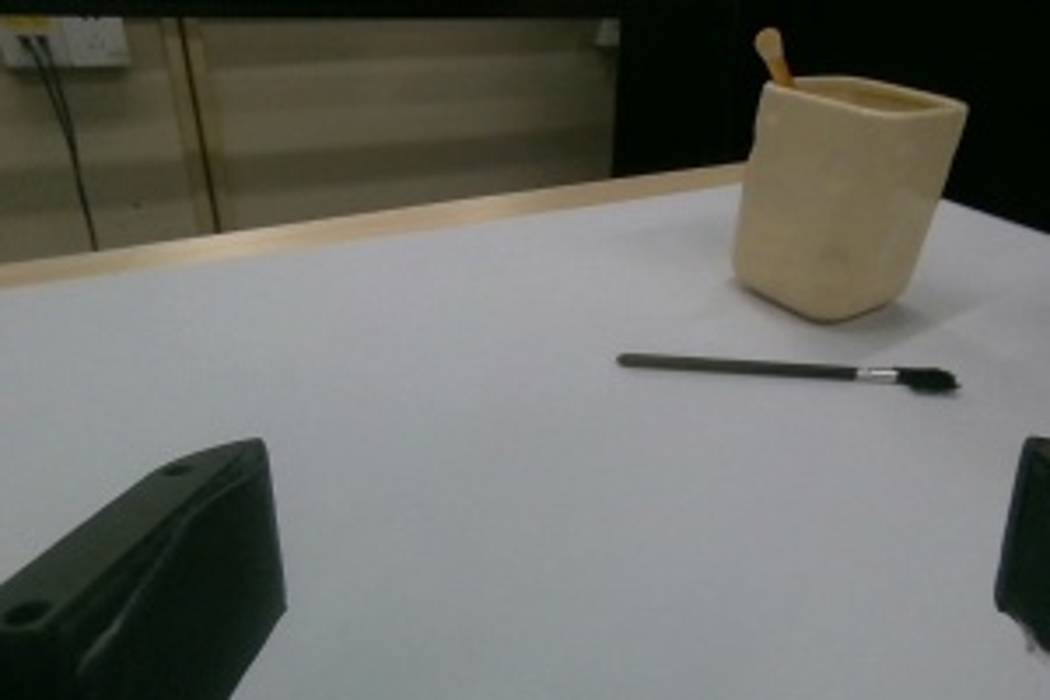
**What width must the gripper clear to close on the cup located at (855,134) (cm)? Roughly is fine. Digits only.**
10

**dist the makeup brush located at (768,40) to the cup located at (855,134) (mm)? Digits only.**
64

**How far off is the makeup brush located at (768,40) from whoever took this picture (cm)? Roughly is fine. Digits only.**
36

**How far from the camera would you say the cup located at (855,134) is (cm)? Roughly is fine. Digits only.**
35

